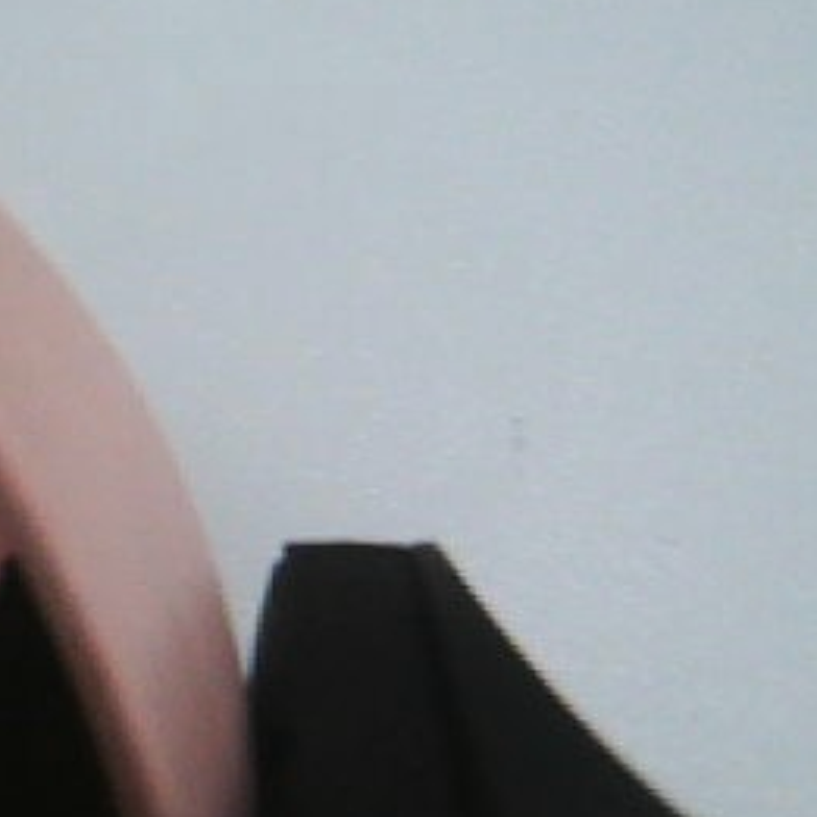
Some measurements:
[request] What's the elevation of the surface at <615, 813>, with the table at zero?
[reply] approximately 21.8cm
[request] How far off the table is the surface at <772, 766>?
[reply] approximately 0.0cm
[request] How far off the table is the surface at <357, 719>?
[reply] approximately 20.9cm
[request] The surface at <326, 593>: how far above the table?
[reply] approximately 20.1cm
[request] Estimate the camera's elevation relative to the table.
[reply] approximately 29.9cm
